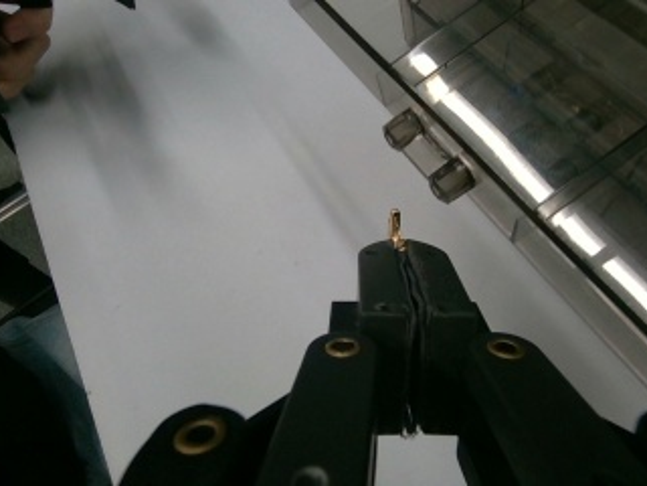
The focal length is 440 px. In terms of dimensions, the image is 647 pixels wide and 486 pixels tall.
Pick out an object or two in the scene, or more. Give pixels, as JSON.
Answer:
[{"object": "small gold pin", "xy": [395, 229]}]

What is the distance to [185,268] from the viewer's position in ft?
0.835

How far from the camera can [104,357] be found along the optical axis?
0.248m

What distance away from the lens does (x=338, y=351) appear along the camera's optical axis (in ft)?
0.233

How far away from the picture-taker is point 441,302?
7.7cm

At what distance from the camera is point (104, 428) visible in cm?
23.2

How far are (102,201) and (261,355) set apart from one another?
0.510 ft

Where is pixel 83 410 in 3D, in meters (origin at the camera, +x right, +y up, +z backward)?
(-0.185, -0.130, -0.353)

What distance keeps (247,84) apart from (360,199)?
12.2 cm

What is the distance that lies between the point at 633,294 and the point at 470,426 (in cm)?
16.1

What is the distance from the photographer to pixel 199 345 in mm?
234

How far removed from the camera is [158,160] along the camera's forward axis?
0.956ft

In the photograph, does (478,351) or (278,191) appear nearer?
(478,351)

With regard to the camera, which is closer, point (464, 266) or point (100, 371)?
point (464, 266)

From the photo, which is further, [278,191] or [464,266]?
[278,191]

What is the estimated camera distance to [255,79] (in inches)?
11.56

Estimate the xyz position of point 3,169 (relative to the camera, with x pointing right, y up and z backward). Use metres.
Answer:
(-1.018, 0.236, -1.463)

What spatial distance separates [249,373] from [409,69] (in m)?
0.157
